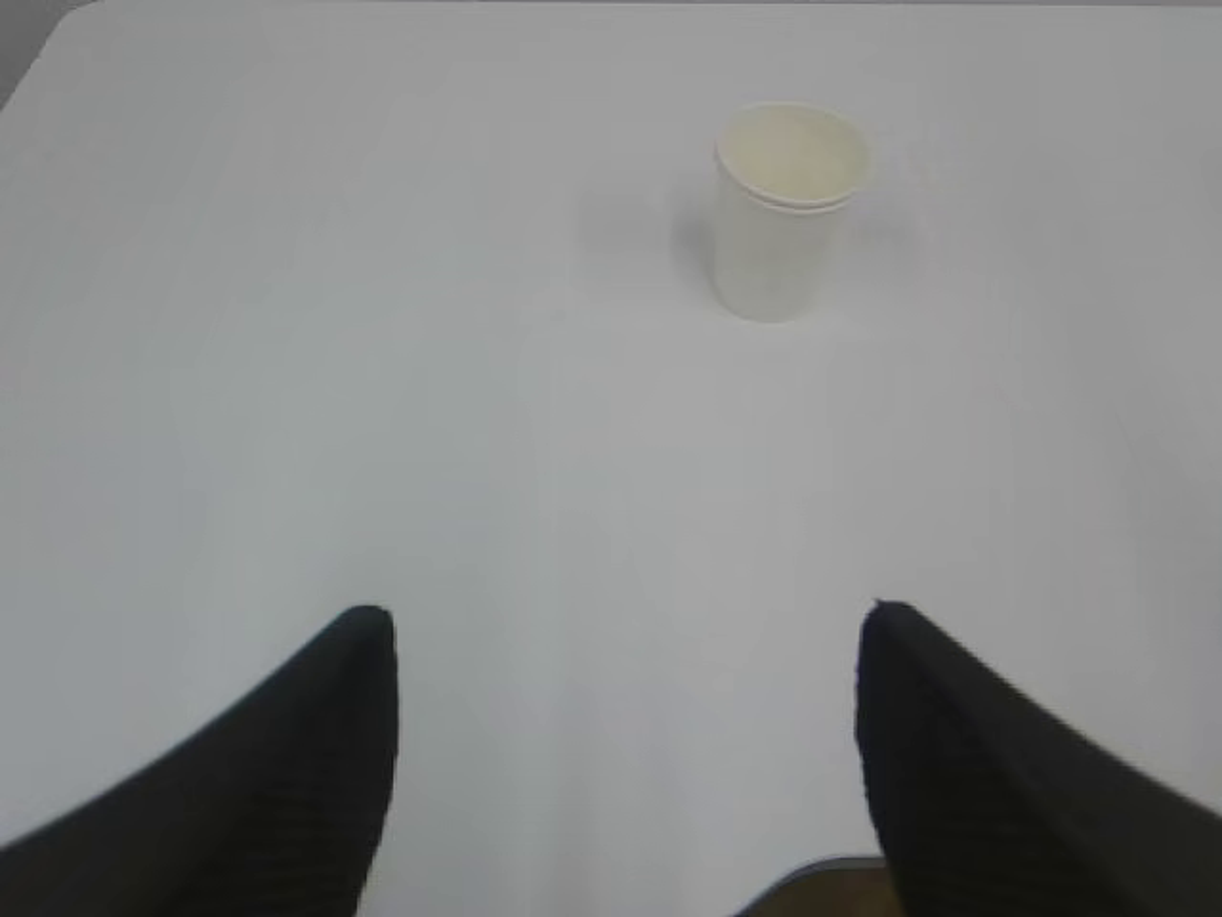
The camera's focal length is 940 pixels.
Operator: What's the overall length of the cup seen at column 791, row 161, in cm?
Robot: around 10.2 cm
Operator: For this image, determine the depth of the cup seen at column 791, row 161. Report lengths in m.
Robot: around 0.461 m
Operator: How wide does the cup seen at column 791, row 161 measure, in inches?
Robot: around 2.4 in
